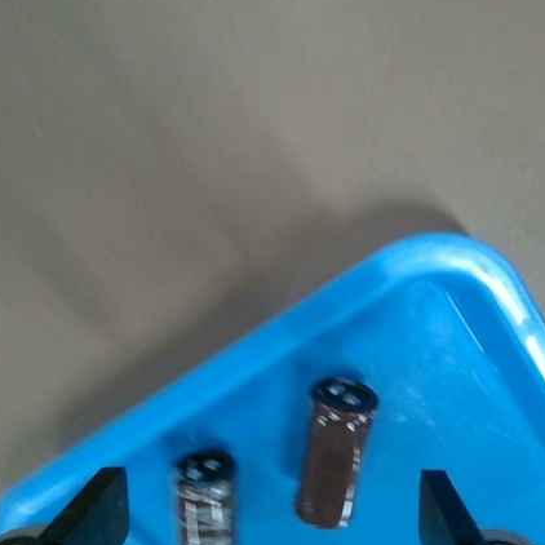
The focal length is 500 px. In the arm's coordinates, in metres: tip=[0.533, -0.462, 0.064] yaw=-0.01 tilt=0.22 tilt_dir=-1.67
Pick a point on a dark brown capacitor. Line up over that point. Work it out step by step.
Dark brown capacitor: pixel (345, 404)
Spot straight below the gripper: (285, 397)
Offset right in the picture ≈ 0.026 m
Offset up in the picture ≈ 0.009 m
Picture right, in the arm's axes = (cos(yaw), sin(yaw)) = (cos(-0.01), sin(-0.01)) = (1.000, -0.010)
Picture up, in the arm's axes = (-sin(yaw), cos(yaw)) = (0.010, 1.000)
Move = offset right × picture right + offset up × picture up = 0.026 × (1.000, -0.010) + 0.009 × (0.010, 1.000) = (0.026, 0.009) m
New position = tip + move = (0.533, -0.462) + (0.026, 0.009) = (0.559, -0.453) m
Distance to move = √(0.026² + 0.009²) = 0.028 m
Lined up to begin with (within 0.02 m)? 0.028 ≥ 0.02, so no
